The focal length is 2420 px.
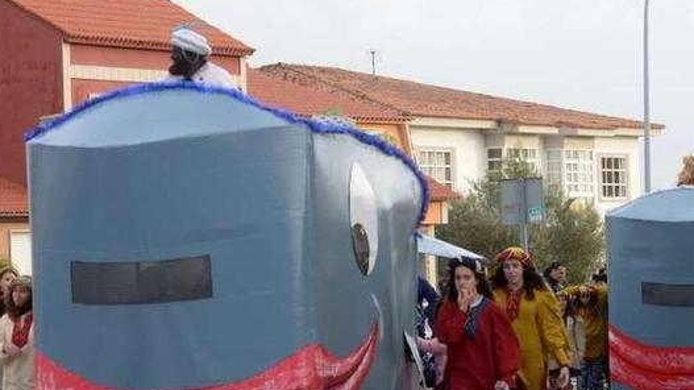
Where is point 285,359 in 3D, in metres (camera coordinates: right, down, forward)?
(-0.41, 1.10, 16.25)

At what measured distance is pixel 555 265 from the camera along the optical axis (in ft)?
104

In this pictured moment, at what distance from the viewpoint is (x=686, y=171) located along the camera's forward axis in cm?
3087

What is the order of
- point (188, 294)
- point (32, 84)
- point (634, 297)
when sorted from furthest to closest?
1. point (32, 84)
2. point (634, 297)
3. point (188, 294)

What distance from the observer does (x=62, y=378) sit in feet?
54.8

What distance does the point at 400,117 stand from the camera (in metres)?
74.2

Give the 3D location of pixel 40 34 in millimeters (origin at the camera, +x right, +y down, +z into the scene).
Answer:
(-6861, -3579, 54479)

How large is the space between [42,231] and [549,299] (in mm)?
3979

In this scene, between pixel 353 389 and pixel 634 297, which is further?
pixel 634 297

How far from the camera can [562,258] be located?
7800 cm

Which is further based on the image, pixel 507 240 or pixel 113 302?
pixel 507 240

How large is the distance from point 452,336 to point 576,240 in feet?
202

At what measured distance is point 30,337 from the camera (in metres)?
18.4

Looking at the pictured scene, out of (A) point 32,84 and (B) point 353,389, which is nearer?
(B) point 353,389

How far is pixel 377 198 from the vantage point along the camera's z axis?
17.8m

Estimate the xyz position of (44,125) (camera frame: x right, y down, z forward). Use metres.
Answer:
(-2.11, -0.48, 16.97)

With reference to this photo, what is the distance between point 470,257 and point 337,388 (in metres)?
1.80

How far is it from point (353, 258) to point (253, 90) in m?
54.8

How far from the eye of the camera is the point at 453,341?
17.2 metres

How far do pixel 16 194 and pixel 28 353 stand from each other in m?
36.0

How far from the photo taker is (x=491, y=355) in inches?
677

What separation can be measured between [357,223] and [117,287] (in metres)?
1.92

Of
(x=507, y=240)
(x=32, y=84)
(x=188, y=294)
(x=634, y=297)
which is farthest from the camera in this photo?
(x=507, y=240)
